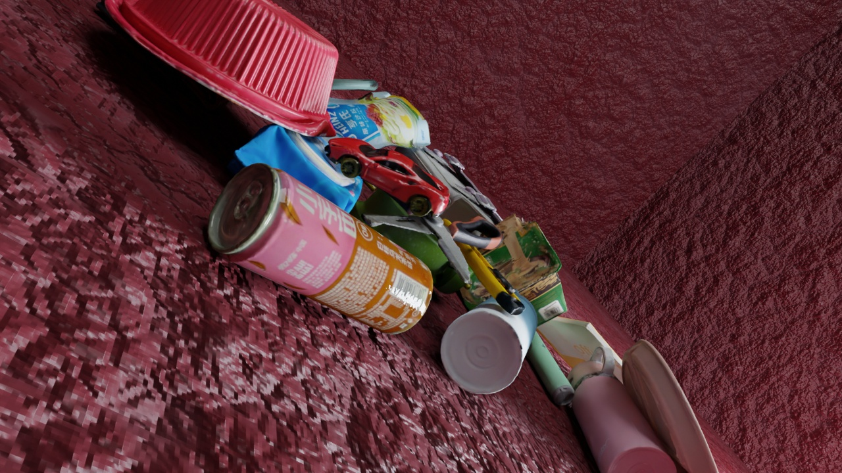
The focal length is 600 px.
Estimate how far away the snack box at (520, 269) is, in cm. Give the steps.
Opposite edges: (538, 225), (538, 323)
Physical size across the line of sight ≈ 12.1 cm
Size in pixels = 323 - 225 = 98 px
Depth = focal length * physical size / size in pixels = 600 * 12.1 / 98 = 74.1 cm
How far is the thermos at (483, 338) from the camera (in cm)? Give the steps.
Opposite edges: (490, 298), (489, 394)
Physical size across the line of sight ≈ 8.9 cm
Size in pixels = sqrt((490 - 489)^2 + (394 - 298)^2) = 96 px
Depth = focal length * physical size / size in pixels = 600 * 8.9 / 96 = 55.6 cm
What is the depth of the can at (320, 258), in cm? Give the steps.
Opposite edges: (217, 197), (429, 304)
Physical size across the line of sight ≈ 14.7 cm
Size in pixels = sqrt((429 - 217)^2 + (304 - 197)^2) = 237 px
Depth = focal length * physical size / size in pixels = 600 * 14.7 / 237 = 37.2 cm
